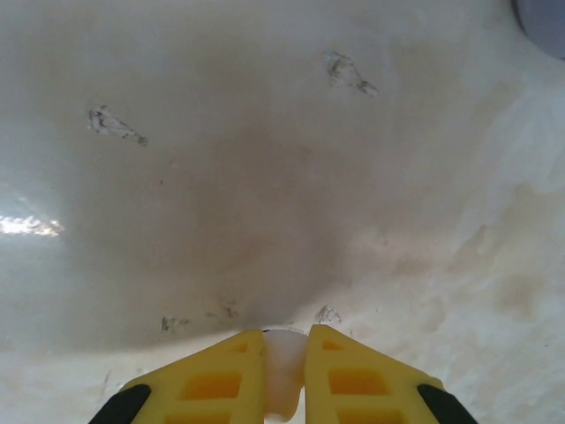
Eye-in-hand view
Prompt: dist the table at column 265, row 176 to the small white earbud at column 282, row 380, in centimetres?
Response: 5.3 centimetres

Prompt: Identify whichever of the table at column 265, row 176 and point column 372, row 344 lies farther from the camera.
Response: Point column 372, row 344

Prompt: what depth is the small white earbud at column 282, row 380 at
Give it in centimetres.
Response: 9.0 centimetres

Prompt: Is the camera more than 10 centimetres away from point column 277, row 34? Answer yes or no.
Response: No

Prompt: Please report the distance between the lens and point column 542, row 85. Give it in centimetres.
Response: 9.8 centimetres

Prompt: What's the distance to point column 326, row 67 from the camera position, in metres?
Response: 0.078 metres

